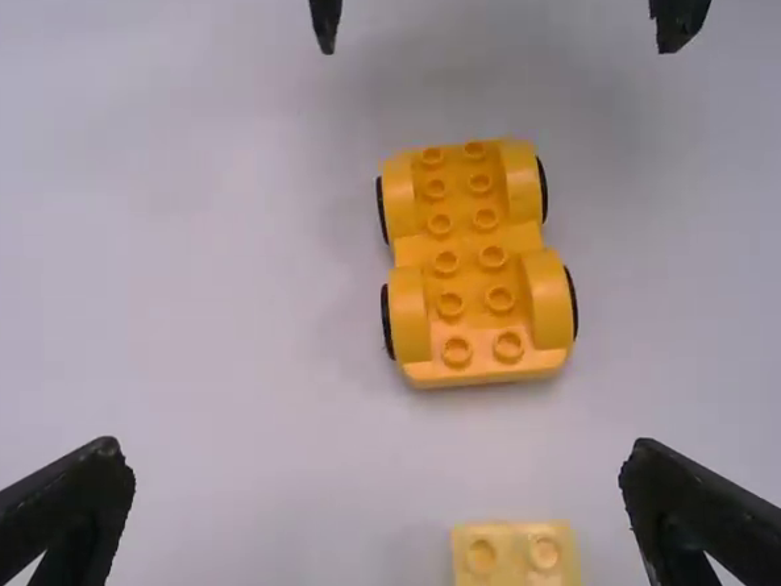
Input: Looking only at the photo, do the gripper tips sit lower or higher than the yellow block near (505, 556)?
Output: In the photo, the gripper tips appear higher than the yellow block near (505, 556).
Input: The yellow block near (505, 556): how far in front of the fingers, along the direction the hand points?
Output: Looking down the gripper's axis, the fingertips are behind the yellow block near (505, 556) by 0.017 meters.
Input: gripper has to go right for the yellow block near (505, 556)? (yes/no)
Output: Yes.
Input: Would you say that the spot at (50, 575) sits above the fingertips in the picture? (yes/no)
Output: No.
